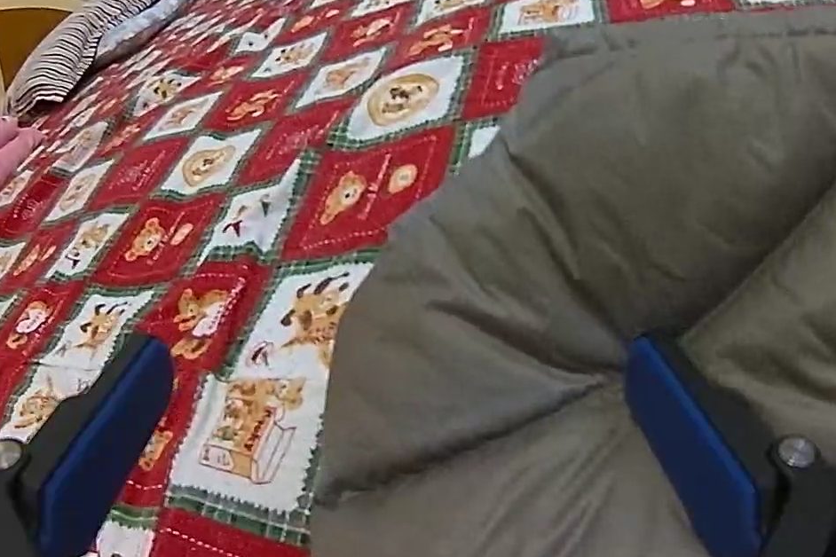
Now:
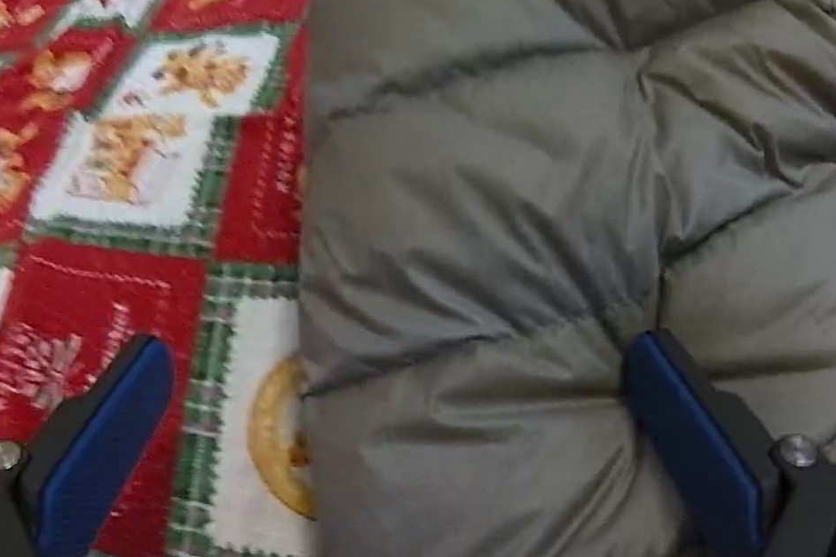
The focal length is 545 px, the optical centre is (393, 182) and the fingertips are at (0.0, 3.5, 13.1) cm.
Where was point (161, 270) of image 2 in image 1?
[272, 556]
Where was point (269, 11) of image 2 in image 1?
[394, 222]
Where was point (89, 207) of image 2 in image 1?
[216, 481]
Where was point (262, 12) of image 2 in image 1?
[387, 225]
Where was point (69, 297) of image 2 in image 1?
out of view
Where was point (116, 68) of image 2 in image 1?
[249, 310]
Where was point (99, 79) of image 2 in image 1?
[233, 324]
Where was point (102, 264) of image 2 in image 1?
[224, 542]
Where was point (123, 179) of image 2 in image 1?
[247, 453]
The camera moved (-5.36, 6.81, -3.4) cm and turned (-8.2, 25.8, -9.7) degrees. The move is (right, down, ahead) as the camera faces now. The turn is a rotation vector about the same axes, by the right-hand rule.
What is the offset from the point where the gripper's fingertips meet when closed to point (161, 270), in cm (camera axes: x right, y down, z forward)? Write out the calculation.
Match in image 1: (272, 556)
Lens distortion: too large to triangulate
Depth ≈ 17.0 cm
Right of the camera ≈ -7.8 cm
Down from the camera ≈ 2.9 cm
From the fingertips = (right, down, depth) - fingertips = (-7.8, 2.9, 17.0) - (0.0, 3.5, 13.1) = (-7.8, -0.6, 3.9) cm
Between the fingers? no
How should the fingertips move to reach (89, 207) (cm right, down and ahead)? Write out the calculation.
Match in image 1: (216, 481)
Lens distortion: large, but it mostly cancels out here
Without the rotation = (216, 481) rotated by (8.2, -25.8, 9.7) degrees = (-161, 399)
Parallax in x = -161 - 89 = -250 px
Pixels from centre = -161 - 393 = -554 px
Depth = (focal length × move right - pixels from centre × move ahead) / parallax = (545 × (-5.36) - (-554) × (-3.4)) / (-250) = (-2921.2 - 1883.6) / (-250) = -4804.8 / (-250) = 19.2 cm
Right of the camera ≈ -12.1 cm
Down from the camera ≈ 1.0 cm
From the fingertips = (right, down, depth) - fingertips = (-12.1, 1.0, 19.2) - (0.0, 3.5, 13.1) = (-12.1, -2.5, 6.1) cm
Between the fingers? no
